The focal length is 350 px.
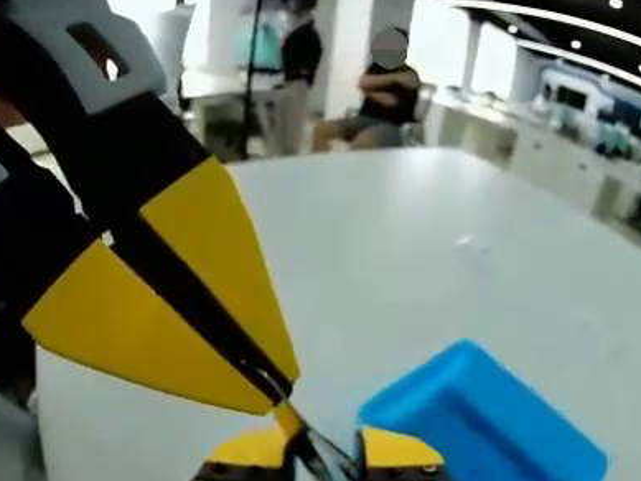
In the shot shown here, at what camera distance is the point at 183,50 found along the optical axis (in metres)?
0.604

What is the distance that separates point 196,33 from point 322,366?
367.9 centimetres

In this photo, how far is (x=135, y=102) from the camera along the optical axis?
2.63 inches

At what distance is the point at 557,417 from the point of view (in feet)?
0.632

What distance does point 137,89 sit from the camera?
0.222 ft

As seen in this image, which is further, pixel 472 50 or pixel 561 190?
pixel 472 50

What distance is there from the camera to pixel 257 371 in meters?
0.068

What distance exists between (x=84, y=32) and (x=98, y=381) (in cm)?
28.3

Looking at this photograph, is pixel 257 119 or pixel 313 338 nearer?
pixel 313 338

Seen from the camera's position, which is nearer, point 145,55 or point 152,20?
point 145,55

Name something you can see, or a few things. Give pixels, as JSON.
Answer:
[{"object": "tweezers", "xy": [323, 466]}]

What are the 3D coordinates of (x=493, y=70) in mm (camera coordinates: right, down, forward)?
(2616, -2633, 4423)

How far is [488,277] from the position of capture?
44.7cm

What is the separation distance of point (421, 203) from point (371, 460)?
1.981 feet

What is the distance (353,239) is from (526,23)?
530.4 centimetres

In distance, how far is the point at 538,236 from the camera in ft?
1.937

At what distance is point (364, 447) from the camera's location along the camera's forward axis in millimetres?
85

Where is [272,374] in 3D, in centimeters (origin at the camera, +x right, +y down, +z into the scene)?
(-1.0, 2.8, 6.8)
